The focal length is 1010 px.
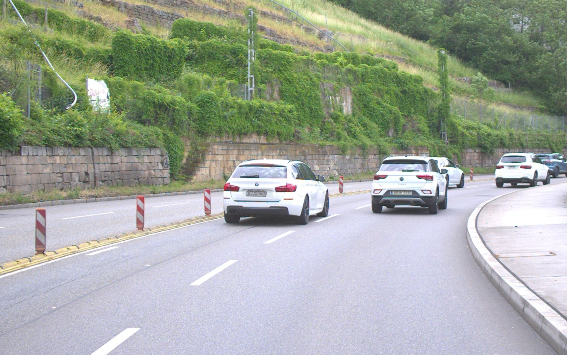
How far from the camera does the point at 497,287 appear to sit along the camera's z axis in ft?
40.4

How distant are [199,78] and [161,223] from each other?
2400cm

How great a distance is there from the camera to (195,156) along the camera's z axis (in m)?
43.8

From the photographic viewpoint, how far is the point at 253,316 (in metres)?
9.91

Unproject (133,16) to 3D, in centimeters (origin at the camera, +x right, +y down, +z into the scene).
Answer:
(-788, -828, 5366)

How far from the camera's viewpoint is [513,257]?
1426cm

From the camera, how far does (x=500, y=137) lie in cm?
7762

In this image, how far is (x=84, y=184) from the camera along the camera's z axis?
110 feet

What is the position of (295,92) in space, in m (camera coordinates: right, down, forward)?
(0.77, -4.56, 56.95)

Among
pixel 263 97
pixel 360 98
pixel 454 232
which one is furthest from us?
pixel 360 98

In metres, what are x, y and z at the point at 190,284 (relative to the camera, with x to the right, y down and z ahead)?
(-1.11, 1.33, 12.31)

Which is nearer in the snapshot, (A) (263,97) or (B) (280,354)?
(B) (280,354)

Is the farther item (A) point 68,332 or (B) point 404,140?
(B) point 404,140

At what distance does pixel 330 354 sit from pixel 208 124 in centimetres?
3760

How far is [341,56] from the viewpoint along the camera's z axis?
65.8 meters

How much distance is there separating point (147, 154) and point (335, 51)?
38.9 m

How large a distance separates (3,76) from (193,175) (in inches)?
511

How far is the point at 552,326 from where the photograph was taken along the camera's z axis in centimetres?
857

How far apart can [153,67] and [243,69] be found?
32.9 feet

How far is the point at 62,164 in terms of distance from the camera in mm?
32182

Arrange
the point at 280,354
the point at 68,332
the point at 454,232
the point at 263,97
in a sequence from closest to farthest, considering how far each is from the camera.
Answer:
the point at 280,354
the point at 68,332
the point at 454,232
the point at 263,97

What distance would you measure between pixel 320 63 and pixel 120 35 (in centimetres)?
1579

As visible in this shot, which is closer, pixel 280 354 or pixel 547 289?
pixel 280 354
